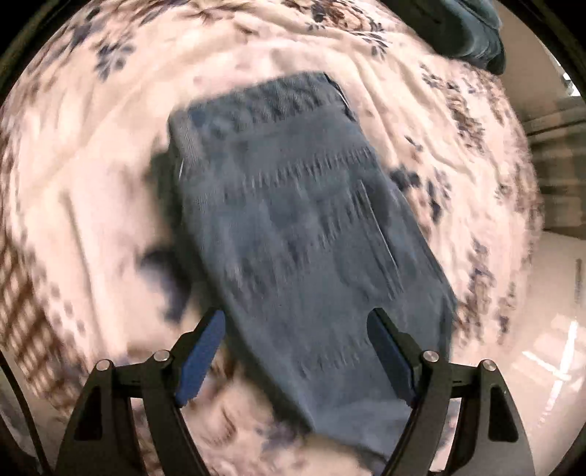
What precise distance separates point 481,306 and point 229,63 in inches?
24.35

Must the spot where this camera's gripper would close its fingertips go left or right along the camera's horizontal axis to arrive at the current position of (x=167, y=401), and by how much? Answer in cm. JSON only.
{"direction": "left", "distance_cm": 3.9}

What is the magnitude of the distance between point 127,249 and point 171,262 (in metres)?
0.06

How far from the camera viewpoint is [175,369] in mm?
64

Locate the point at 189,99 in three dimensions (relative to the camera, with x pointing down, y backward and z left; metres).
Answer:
(-0.183, -0.206, 0.130)

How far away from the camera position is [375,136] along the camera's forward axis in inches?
10.90

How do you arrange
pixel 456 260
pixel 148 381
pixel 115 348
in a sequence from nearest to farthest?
pixel 148 381 → pixel 115 348 → pixel 456 260

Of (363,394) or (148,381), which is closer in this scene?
(148,381)

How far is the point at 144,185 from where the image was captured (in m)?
0.20

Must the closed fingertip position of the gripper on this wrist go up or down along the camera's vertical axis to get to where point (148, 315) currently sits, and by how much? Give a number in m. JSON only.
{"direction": "down", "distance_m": 0.037}

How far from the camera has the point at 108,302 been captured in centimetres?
18.0

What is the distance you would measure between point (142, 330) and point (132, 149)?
0.20 meters

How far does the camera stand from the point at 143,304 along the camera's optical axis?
0.657 feet

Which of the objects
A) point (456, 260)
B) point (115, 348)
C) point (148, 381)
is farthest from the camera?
point (456, 260)

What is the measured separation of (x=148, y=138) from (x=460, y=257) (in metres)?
0.49

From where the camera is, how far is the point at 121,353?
0.604ft

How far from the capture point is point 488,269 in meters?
0.35

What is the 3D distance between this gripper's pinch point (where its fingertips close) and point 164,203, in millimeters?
180

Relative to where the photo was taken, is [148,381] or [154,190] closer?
[148,381]

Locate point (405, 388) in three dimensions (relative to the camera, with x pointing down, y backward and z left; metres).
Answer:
(0.052, -0.066, -0.040)

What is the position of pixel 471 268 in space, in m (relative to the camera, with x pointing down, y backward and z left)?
(0.036, -0.336, -0.334)

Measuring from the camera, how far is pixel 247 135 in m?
0.18

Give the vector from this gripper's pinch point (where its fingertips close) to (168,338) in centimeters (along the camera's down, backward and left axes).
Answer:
(6.4, -7.9, 14.3)

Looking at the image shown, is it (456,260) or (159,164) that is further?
(456,260)

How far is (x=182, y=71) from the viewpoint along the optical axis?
0.647ft

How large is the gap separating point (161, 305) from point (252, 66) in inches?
12.89

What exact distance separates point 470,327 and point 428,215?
0.27m
